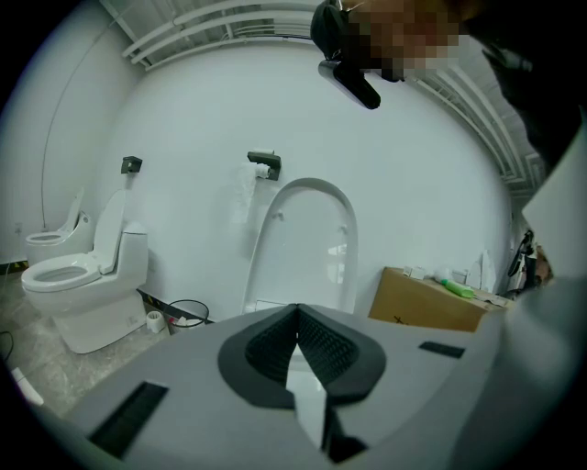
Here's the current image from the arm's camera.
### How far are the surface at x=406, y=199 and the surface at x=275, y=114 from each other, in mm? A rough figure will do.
978 millimetres.

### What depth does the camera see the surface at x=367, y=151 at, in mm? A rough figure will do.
711 millimetres.

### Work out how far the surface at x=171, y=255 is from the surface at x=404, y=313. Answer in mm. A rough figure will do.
1323 millimetres.

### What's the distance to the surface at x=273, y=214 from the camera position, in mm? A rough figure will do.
492 millimetres.

